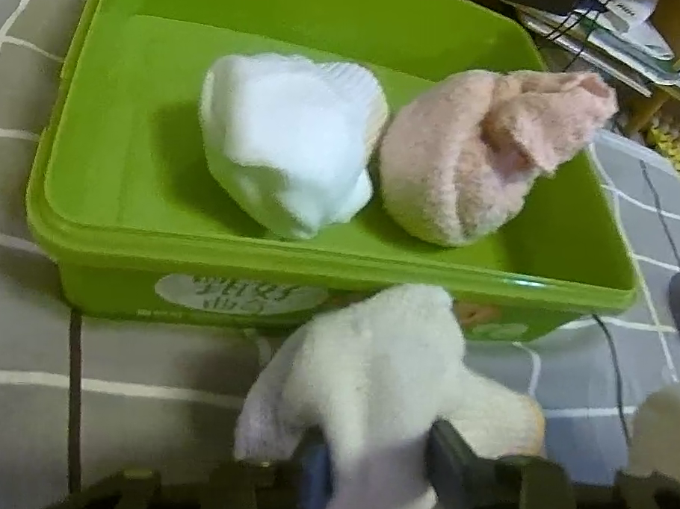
Q: Measured against the green bin at pixel [217, 7], does the pink plush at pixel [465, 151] sit left or right in the frame?
A: Right
Q: The green bin at pixel [217, 7] is the goal: which vertical direction on screen gets the pink plush there?
A: Up
Q: Is the pink plush broader than 30mm? (Y/N)
A: Y
